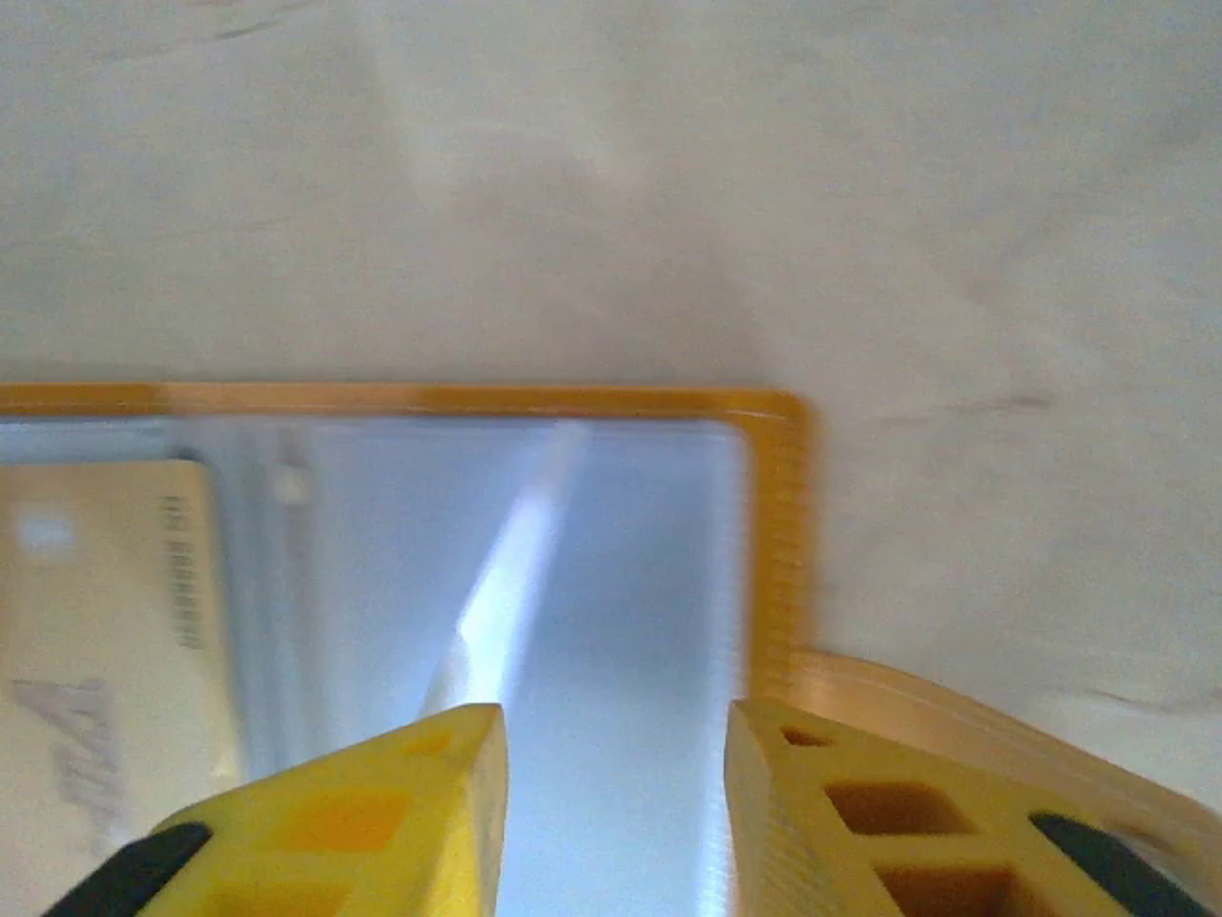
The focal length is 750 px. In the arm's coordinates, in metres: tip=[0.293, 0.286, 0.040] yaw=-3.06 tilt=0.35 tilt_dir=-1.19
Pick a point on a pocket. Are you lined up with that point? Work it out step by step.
Pocket: at (573, 574)
Where the gripper would land: (627, 677)
Error right in the picture ≈ -0.008 m
Error up in the picture ≈ 0.016 m
Picture right, in the arm's axes = (cos(yaw), sin(yaw)) = (cos(-3.06), sin(-3.06)) = (-0.997, -0.082)
Picture up, in the arm's axes = (-sin(yaw), cos(yaw)) = (0.082, -0.997)
Move = error right × picture right + error up × picture up = -0.008 × (-0.997, -0.082) + 0.016 × (0.082, -0.997) = (0.009, -0.015) m
Target = tip + move = (0.293, 0.286) + (0.009, -0.015) = (0.302, 0.271) m
Length of the move = √(0.009² + (-0.015)²) = 0.017 m
Lined up (within 0.02 m)? 0.017 < 0.02, so yes
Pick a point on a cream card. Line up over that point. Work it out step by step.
Cream card: at (98, 631)
Where the gripper would land: (627, 677)
Error right in the picture ≈ -0.087 m
Error up in the picture ≈ 0.004 m
Picture right, in the arm's axes = (cos(yaw), sin(yaw)) = (cos(-3.06), sin(-3.06)) = (-0.997, -0.082)
Picture up, in the arm's axes = (-sin(yaw), cos(yaw)) = (0.082, -0.997)
Move = error right × picture right + error up × picture up = -0.087 × (-0.997, -0.082) + 0.004 × (0.082, -0.997) = (0.087, 0.003) m
Target = tip + move = (0.293, 0.286) + (0.087, 0.003) = (0.380, 0.289) m
Length of the move = √(0.087² + 0.003²) = 0.087 m
Lined up already (within 0.02 m)? 0.087 ≥ 0.02, so no
